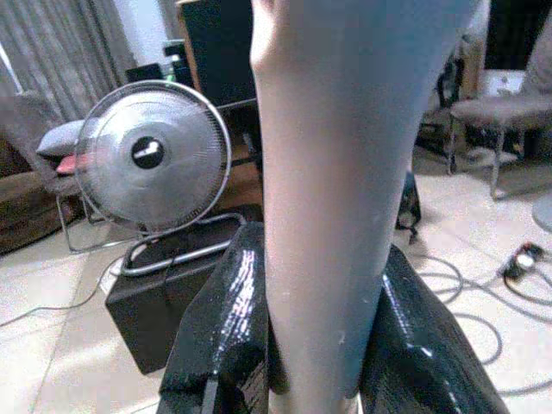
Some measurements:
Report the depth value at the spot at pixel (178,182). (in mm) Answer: Approximately 894mm.
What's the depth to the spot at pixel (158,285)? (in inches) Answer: Approximately 34.4in.
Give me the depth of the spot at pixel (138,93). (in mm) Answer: Approximately 882mm.
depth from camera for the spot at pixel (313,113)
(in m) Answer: Approximately 0.054m.
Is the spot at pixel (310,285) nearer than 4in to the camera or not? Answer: Yes.
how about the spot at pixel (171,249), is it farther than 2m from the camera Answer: No.
